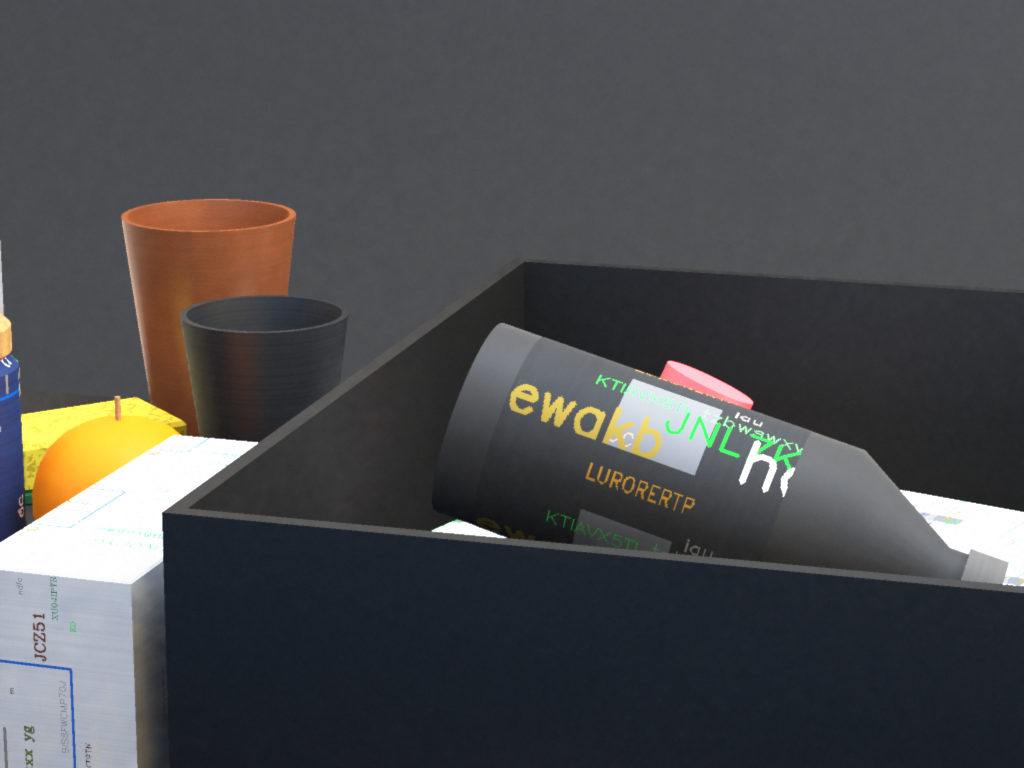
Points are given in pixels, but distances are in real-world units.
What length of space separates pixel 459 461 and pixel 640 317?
32.3 cm

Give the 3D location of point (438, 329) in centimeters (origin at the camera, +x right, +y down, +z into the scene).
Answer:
(-3.0, -2.2, 103.2)

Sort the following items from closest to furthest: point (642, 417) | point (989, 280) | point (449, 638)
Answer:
point (449, 638) < point (642, 417) < point (989, 280)

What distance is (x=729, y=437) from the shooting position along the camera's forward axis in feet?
2.710

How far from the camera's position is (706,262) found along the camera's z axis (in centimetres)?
160.6

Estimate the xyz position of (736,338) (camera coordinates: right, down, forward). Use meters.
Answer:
(0.100, -0.020, 1.133)

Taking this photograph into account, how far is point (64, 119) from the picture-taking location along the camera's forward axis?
1692 mm

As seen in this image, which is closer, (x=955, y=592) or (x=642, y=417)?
(x=955, y=592)

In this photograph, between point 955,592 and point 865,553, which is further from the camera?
point 865,553

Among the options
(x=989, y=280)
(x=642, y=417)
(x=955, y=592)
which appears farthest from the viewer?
(x=989, y=280)

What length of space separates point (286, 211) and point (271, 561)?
1.837 ft

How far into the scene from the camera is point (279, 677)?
789 mm

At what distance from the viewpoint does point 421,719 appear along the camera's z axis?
2.556 feet

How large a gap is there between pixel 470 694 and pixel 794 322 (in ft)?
1.300

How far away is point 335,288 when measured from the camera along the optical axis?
1673 mm

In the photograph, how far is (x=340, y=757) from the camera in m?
0.790

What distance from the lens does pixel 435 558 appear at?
0.765m

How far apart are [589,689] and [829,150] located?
0.858 m

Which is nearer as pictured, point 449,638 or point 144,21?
point 449,638

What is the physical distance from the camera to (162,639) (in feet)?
2.724

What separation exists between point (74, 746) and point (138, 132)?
0.908 meters

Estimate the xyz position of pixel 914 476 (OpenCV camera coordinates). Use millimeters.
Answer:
(178, 41, 1126)

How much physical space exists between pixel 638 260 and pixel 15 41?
17.34 inches
